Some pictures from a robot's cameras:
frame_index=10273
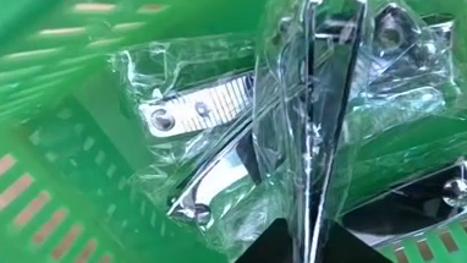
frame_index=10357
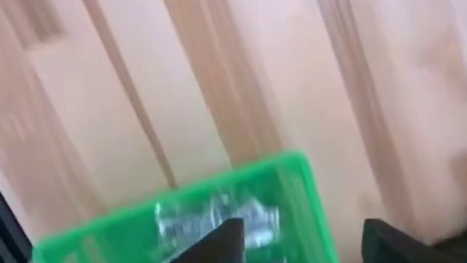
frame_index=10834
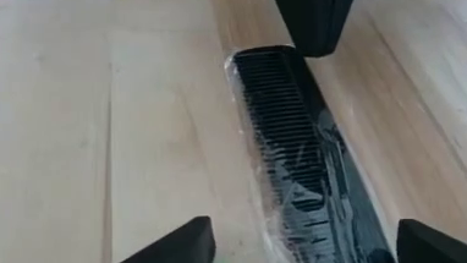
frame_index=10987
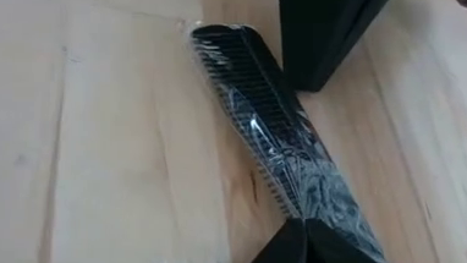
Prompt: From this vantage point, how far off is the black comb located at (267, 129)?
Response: ~12.4 cm

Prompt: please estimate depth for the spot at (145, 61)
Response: ~12.8 cm

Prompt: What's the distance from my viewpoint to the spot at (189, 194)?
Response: ~11.0 cm

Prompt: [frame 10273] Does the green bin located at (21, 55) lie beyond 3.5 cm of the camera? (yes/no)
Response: yes

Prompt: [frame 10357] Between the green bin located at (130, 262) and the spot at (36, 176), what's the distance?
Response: ~8.2 cm

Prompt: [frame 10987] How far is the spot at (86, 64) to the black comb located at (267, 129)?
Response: ~5.6 cm

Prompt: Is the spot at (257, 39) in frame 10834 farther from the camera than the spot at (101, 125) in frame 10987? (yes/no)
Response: yes

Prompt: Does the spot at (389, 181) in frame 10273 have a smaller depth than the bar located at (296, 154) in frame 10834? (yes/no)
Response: yes

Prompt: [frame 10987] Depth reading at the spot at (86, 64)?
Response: ~12.0 cm

